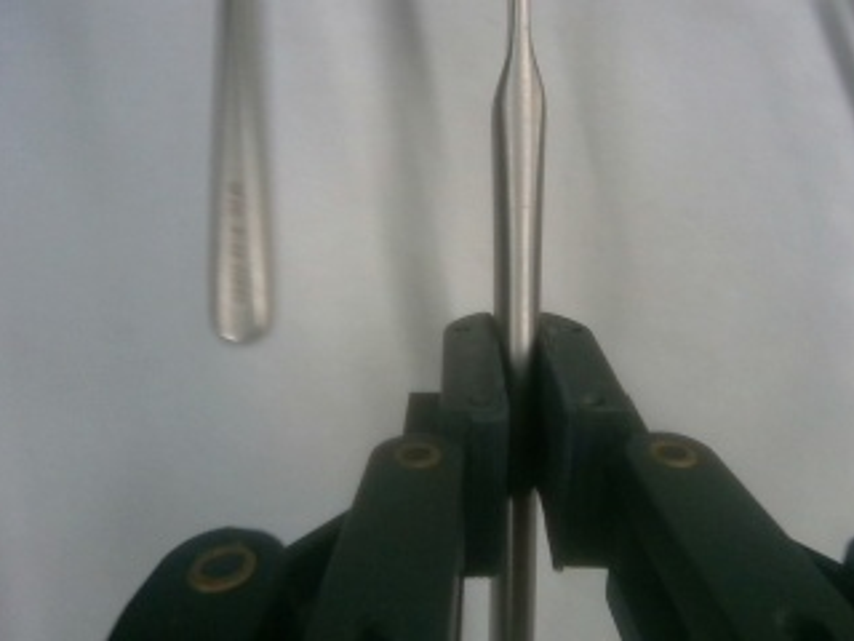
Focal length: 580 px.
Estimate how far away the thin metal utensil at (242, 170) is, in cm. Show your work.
True size: about 1.3 cm
Edge pixels: (214, 170), (265, 170)
Size in the image = 265 - 214 = 51 px
Depth = focal length * true size / size in the image = 580 * 1.3 / 51 = 14.8 cm
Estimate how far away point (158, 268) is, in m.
0.140
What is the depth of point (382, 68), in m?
0.155
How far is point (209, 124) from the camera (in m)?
0.148
